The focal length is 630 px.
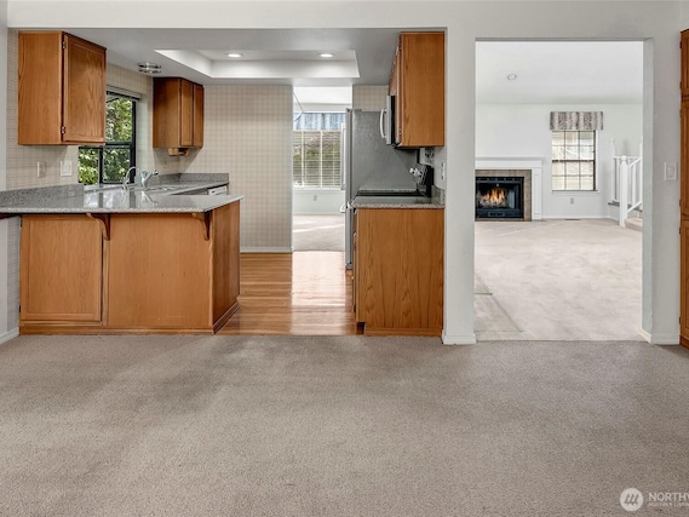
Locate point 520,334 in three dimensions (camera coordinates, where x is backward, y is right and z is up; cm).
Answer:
(-426, 119, -52)

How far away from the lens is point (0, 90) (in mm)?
3916

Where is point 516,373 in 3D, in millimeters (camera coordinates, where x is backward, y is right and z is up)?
(-3419, 939, -628)

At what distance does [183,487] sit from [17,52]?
10.9ft

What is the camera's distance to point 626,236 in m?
9.93

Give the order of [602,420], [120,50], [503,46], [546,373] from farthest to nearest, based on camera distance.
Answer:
[503,46], [120,50], [546,373], [602,420]

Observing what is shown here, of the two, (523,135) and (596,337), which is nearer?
(596,337)

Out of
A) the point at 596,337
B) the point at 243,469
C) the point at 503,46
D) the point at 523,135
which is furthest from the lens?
the point at 523,135

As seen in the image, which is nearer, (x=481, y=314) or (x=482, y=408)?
(x=482, y=408)

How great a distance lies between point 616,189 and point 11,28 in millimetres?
11409

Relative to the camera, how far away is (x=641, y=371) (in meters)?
3.44

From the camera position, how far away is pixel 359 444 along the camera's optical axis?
2.48 meters

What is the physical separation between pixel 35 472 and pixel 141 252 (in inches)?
85.0

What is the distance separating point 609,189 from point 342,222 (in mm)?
5493

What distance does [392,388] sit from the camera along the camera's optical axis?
3170 millimetres

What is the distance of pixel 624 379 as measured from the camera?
3294 millimetres

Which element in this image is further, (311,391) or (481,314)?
(481,314)

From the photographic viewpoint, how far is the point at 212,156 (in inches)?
320

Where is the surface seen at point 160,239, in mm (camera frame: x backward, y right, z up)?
(-4210, -1239, 130)

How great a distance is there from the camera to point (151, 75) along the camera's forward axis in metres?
6.80

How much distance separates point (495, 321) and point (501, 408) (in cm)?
180

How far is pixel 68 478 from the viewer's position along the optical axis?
2177 mm

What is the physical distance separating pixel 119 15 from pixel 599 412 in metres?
3.63
